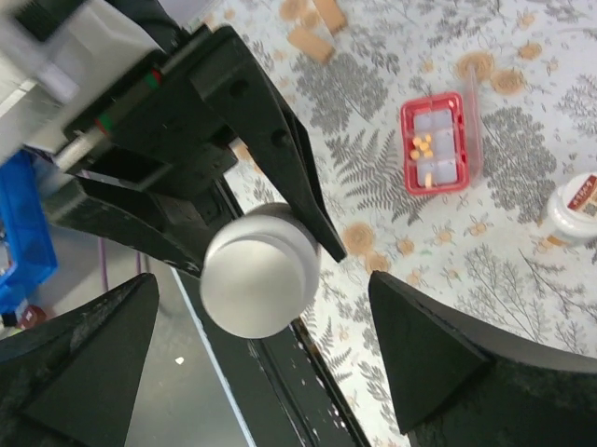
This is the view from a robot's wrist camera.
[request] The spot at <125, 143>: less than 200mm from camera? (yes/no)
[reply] Yes
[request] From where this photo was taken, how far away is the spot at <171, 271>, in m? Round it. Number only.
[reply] 0.60
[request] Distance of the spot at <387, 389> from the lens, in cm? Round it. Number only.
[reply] 45
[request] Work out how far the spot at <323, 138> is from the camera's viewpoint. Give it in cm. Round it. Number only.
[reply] 54
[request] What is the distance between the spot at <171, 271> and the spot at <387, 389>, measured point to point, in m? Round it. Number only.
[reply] 0.35
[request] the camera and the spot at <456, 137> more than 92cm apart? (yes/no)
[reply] No
